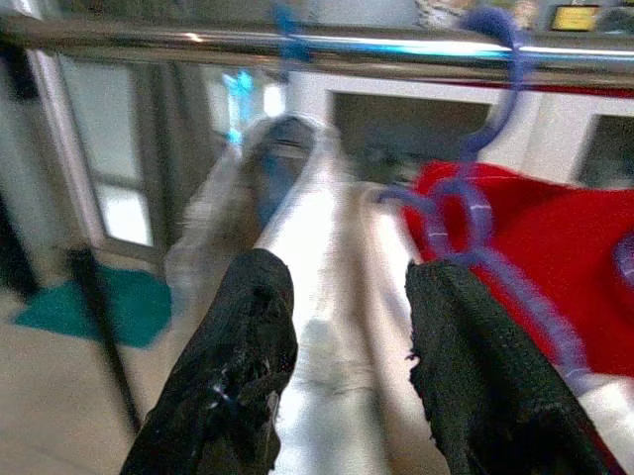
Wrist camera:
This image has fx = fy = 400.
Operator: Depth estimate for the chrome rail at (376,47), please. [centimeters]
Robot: approx. 16 cm
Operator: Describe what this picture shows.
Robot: Two black gripper fingers point toward blurry items, including whitish and red ones, hanging on plastic hangers from a shiny metal rail in a room.
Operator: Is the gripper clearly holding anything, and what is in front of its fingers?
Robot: It isn't clearly holding anything; a whitish hanging item is in front of and between its black fingers.
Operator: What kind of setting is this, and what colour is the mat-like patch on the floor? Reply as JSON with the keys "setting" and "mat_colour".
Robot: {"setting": "indoor room", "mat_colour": "teal green"}
